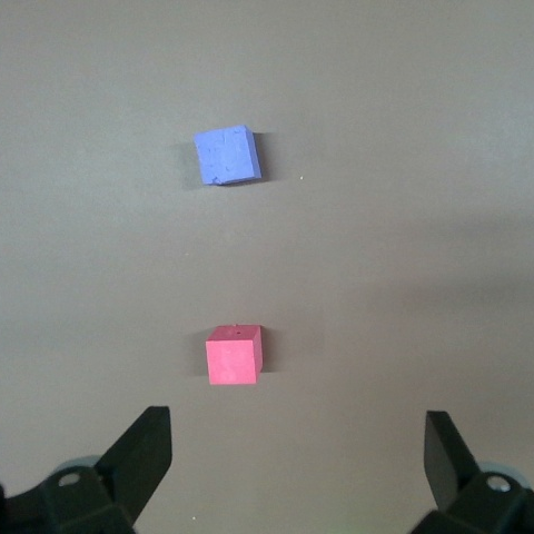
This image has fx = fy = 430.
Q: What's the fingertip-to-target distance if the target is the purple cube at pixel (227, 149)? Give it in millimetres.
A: 402 mm
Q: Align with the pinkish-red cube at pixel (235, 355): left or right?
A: Left
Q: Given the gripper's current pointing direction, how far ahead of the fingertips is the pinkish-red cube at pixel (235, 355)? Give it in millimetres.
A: 371 mm
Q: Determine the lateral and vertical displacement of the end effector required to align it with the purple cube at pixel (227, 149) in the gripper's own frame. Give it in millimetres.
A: Left by 104 mm and up by 173 mm
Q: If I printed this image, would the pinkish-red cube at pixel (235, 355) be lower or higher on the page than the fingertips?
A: Higher
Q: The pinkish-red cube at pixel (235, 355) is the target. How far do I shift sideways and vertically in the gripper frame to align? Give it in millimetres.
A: Left by 104 mm and down by 75 mm
